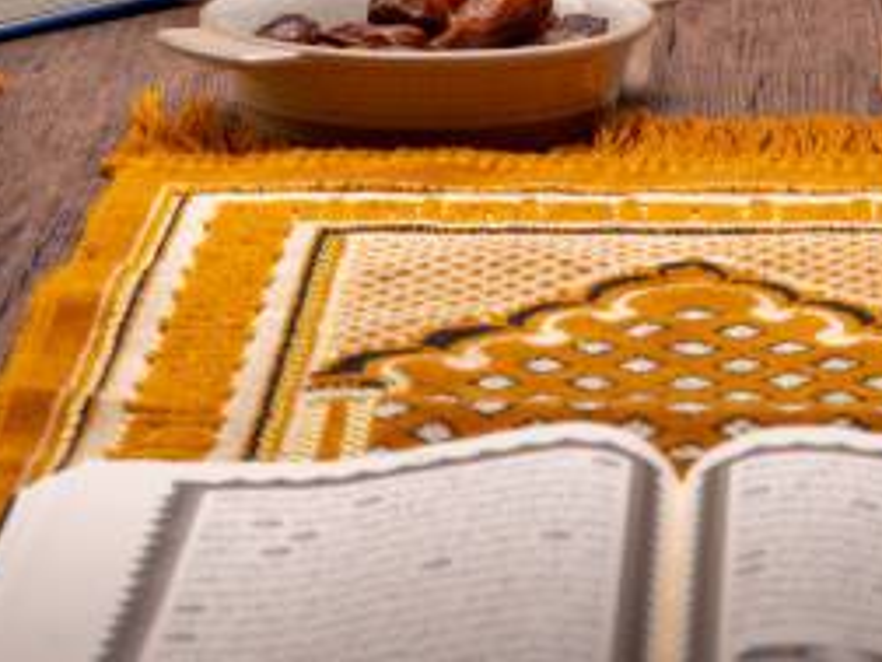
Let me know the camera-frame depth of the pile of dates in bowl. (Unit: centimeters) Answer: About 125 centimeters.
